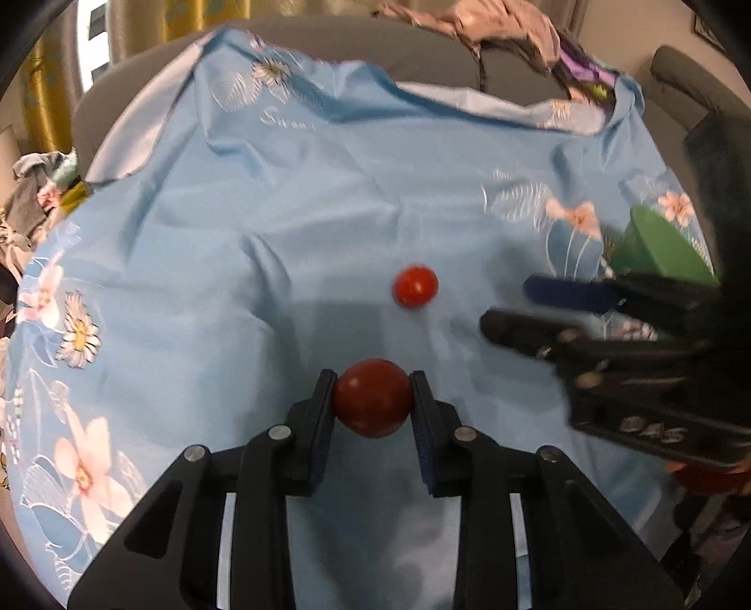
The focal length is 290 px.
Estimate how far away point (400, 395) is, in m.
0.10
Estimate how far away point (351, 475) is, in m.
0.12
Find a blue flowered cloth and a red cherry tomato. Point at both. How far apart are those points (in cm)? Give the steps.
Blue flowered cloth: pixel (238, 259), depth: about 15.5 cm
Red cherry tomato: pixel (371, 399), depth: about 9.7 cm
Gap across the image: about 10.0 cm
Depth gap = 15.5 - 9.7 = 5.8 cm
Total distance = sqrt(gap across the image^2 + depth gap^2) = sqrt(10.0^2 + 5.8^2) = 11.6 cm
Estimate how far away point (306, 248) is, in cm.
19.2
